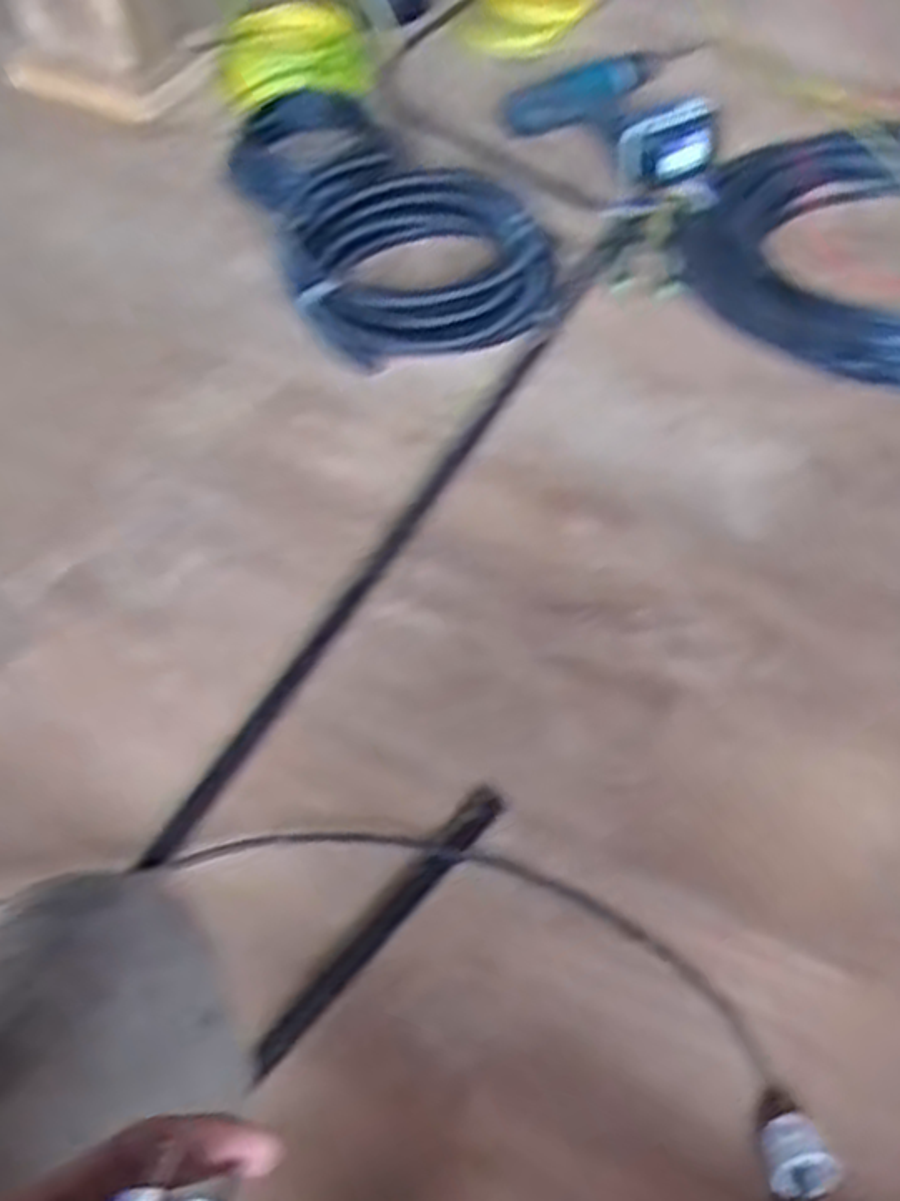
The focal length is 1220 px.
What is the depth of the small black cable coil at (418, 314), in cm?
131.2
